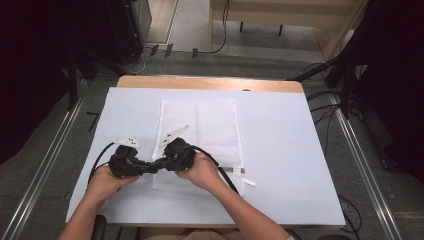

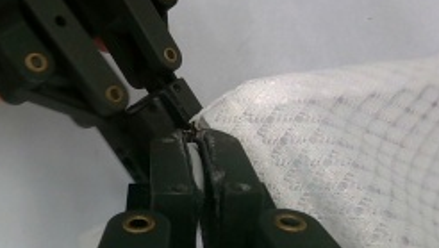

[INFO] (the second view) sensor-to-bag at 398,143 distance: 159 millimetres.
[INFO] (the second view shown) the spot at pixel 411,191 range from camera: 149 millimetres.
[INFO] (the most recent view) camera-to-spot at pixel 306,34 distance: 201 millimetres.
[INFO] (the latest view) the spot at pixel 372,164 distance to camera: 152 millimetres.
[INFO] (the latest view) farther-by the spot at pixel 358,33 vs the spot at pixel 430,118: 32 millimetres.
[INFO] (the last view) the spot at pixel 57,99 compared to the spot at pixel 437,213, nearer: The spot at pixel 57,99.
